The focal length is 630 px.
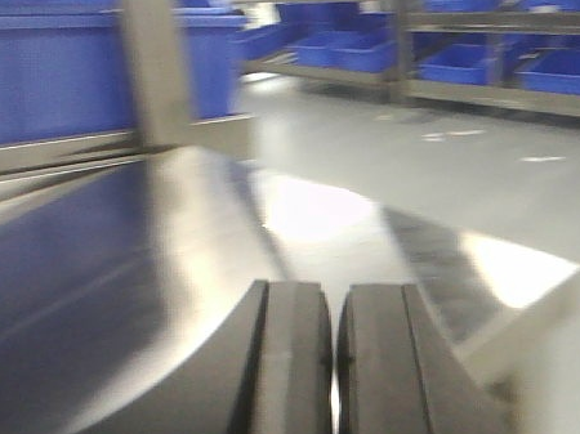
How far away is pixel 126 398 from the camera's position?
345 millimetres

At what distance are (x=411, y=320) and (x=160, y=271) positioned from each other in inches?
15.72

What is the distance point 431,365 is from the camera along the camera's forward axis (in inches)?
3.59

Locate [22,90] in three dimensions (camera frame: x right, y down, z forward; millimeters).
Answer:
(-307, -146, 741)

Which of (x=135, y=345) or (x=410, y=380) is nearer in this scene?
(x=410, y=380)

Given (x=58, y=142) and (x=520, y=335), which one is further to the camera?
(x=58, y=142)

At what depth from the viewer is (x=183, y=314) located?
418mm

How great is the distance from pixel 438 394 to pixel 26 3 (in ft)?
3.20

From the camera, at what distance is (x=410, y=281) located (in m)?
0.44

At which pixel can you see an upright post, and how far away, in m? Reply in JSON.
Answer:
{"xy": [147, 18], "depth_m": 0.799}

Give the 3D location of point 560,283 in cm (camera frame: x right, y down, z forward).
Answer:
(18.1, 4.5, 42.7)

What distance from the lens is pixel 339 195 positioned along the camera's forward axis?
1.989 ft

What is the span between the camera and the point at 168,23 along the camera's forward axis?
836 mm

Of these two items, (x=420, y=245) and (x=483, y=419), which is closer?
(x=483, y=419)

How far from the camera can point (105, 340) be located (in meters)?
0.40

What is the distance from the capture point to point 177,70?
0.84 metres

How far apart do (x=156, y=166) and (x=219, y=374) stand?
66.0cm
